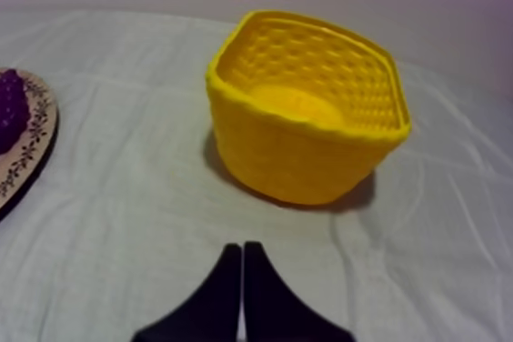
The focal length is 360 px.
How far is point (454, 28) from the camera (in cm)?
56.0
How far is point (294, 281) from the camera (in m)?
0.28
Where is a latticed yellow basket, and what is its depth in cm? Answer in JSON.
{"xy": [298, 104], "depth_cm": 44.9}
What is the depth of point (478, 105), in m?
0.58
